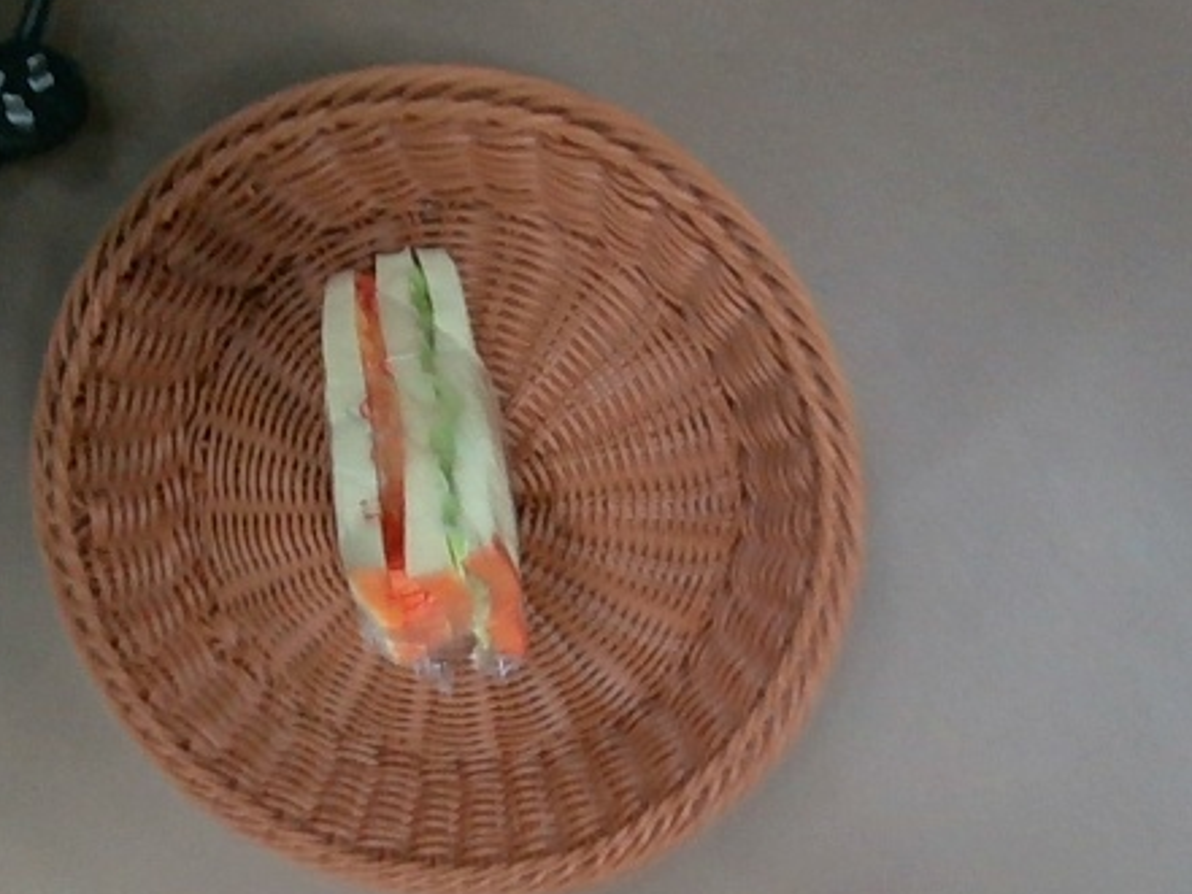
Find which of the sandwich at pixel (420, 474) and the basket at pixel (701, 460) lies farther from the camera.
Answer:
the basket
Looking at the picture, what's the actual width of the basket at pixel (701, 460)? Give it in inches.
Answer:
approximately 11.1 in
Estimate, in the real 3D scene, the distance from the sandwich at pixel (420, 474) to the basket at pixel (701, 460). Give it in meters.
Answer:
approximately 0.130 m
